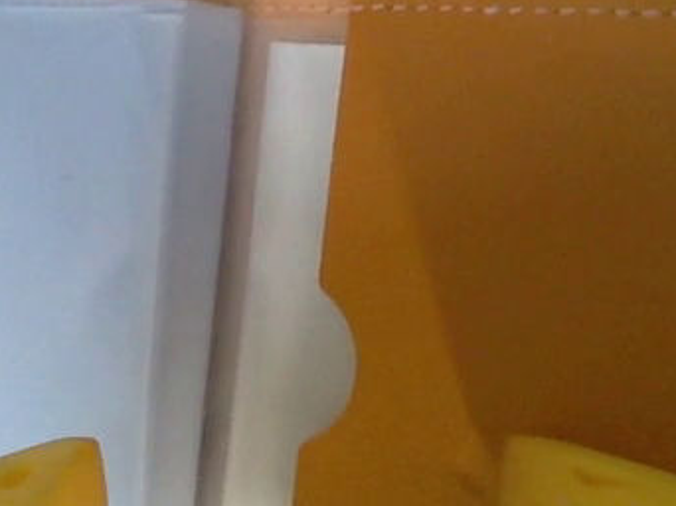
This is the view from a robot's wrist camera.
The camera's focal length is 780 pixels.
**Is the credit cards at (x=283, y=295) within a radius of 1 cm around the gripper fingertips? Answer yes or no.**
No

